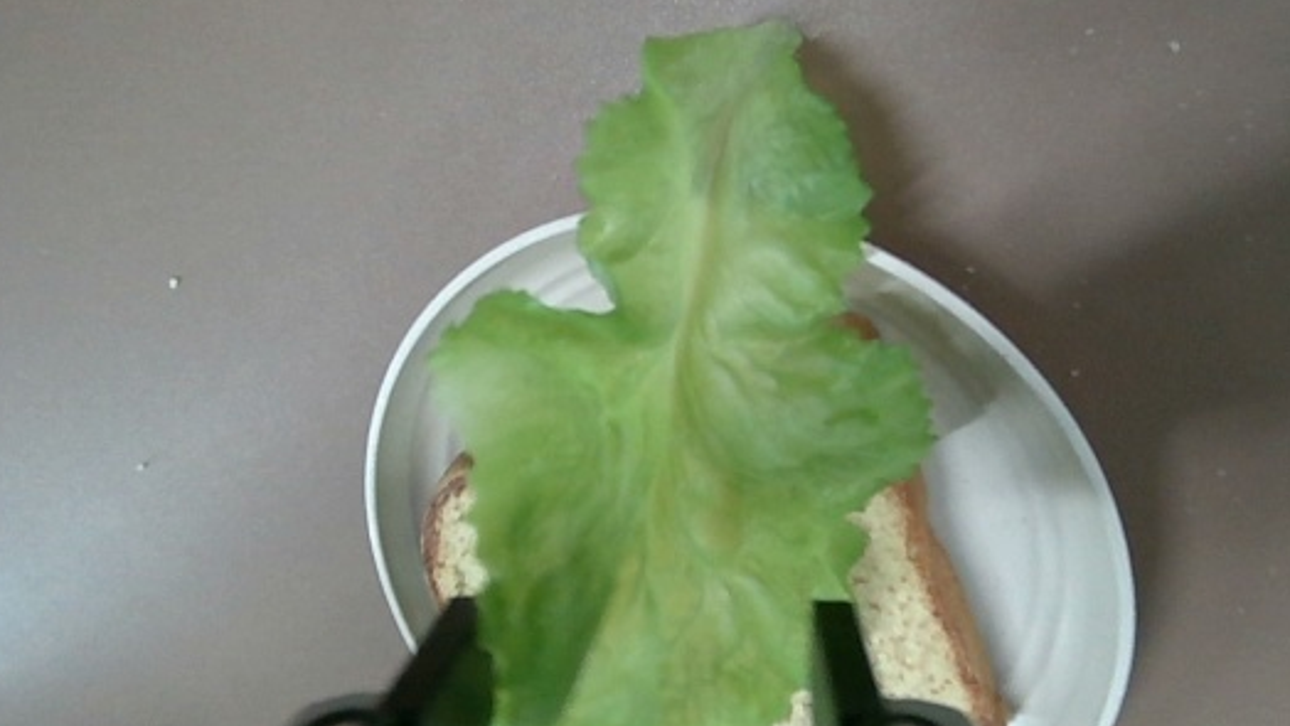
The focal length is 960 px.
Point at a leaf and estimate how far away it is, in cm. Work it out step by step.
Location: (678, 451)
Edges: (461, 442), (928, 412)
Apparent size = √((928 − 461)² + (442 − 412)²) = 468 px
Actual size ≈ 7.9 cm
Depth = focal length × actual size / apparent size = 960 × 7.9 / 468 = 16.2 cm
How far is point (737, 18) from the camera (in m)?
0.220
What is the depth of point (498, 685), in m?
0.147
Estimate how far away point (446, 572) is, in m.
0.266
